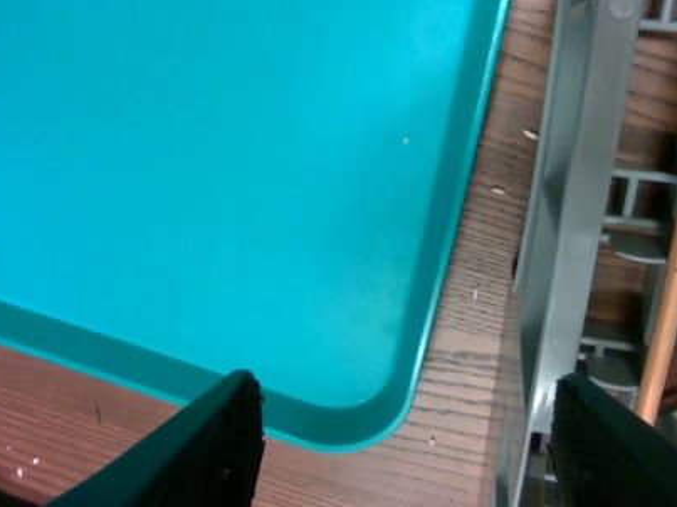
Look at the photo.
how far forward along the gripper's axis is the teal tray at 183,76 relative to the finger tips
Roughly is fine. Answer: 17 centimetres.
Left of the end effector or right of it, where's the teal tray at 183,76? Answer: Left.
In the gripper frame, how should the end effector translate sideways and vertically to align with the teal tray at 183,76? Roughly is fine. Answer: Left 10 centimetres; up 2 centimetres.
